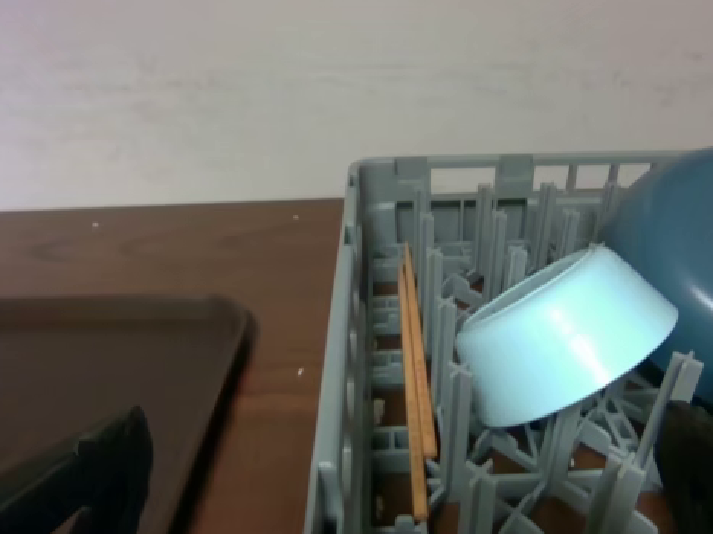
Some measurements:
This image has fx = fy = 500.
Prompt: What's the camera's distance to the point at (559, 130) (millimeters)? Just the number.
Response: 574

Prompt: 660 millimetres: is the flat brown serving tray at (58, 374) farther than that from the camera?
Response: no

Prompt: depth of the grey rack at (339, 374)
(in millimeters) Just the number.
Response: 210

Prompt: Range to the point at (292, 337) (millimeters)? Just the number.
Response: 393

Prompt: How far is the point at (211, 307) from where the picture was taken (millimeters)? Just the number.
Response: 424

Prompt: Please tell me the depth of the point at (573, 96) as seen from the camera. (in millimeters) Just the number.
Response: 555

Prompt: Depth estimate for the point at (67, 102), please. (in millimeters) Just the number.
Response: 574

